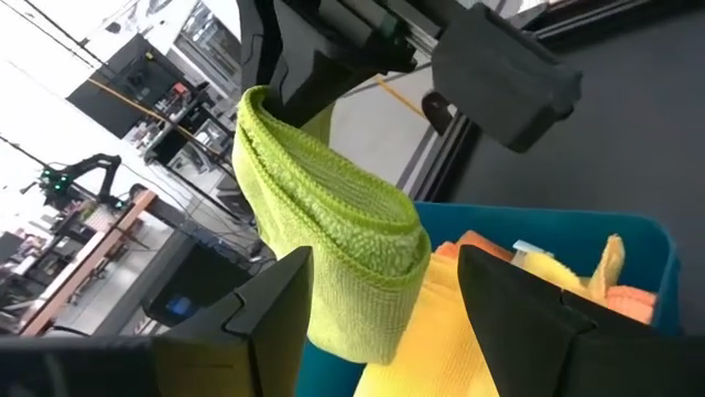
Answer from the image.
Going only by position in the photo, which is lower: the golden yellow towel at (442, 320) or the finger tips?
In the photo, the golden yellow towel at (442, 320) appears lower than the finger tips.
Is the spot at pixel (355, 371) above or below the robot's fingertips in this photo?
In the photo, the spot at pixel (355, 371) is below the robot's fingertips.
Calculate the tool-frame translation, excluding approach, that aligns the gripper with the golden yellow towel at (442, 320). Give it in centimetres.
It's 4 centimetres to the right and 7 centimetres down in the gripper's frame.
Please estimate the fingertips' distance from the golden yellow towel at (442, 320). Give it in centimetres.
Looks like 9 centimetres.
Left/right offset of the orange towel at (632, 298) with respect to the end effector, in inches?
My estimate is 3 inches to the right.
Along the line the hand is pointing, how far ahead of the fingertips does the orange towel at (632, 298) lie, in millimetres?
It's 7 millimetres.
